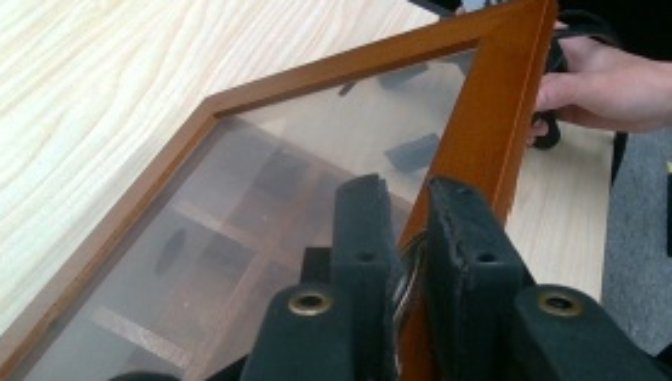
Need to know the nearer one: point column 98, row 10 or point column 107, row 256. Point column 107, row 256 is nearer the lens.
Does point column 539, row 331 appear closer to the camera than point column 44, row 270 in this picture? Yes
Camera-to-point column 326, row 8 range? Looks like 472 mm.
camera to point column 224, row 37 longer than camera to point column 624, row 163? No
